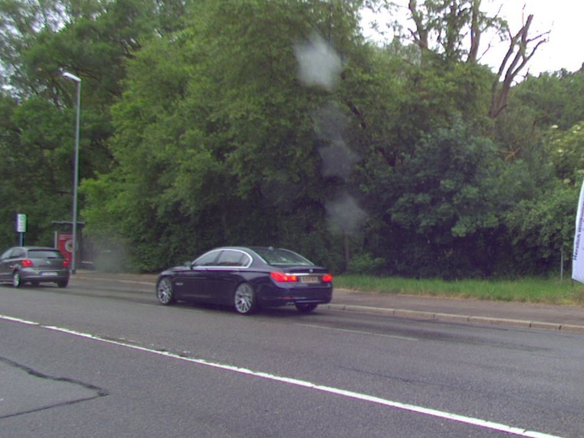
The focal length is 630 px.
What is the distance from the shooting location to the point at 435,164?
19.6 m

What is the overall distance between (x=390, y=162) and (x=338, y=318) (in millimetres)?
9220

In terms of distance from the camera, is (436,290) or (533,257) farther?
(533,257)

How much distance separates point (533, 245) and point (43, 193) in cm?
4454

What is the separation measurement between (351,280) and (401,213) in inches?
303

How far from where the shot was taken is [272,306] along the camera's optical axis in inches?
517

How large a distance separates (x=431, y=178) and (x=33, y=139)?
102ft

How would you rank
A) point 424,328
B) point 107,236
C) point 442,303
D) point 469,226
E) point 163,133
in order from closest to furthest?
point 424,328, point 442,303, point 469,226, point 163,133, point 107,236

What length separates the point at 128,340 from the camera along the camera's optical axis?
32.5 ft

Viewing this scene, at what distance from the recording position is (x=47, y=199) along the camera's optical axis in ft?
159

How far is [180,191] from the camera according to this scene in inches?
1054

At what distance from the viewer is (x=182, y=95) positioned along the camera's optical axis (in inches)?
1266

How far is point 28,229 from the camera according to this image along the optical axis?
48.3 metres

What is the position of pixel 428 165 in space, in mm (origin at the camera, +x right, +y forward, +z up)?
(4344, 19688, 1678)

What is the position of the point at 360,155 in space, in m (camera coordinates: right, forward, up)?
(2.40, 21.65, 2.11)

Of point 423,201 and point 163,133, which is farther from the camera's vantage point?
point 163,133

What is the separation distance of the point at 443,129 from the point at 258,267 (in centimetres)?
933

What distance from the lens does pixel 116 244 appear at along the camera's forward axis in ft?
116

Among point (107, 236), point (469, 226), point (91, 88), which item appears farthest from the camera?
point (91, 88)

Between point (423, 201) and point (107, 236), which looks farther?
point (107, 236)

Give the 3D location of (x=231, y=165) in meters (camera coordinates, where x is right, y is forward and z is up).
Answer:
(-2.34, 26.26, 2.08)

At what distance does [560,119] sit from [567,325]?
5012 cm

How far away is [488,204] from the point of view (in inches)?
844
